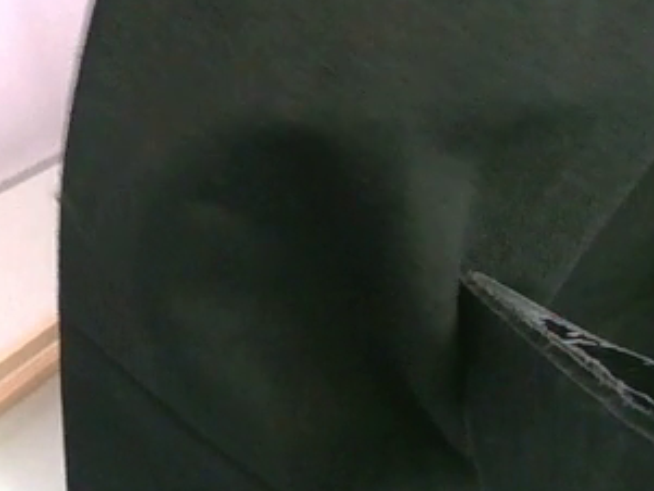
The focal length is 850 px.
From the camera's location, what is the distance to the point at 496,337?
0.434 feet

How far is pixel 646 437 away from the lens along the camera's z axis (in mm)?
90

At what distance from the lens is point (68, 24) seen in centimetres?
70.1

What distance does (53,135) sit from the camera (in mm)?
750

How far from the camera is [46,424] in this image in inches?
20.86

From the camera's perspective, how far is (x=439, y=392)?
15.7 centimetres
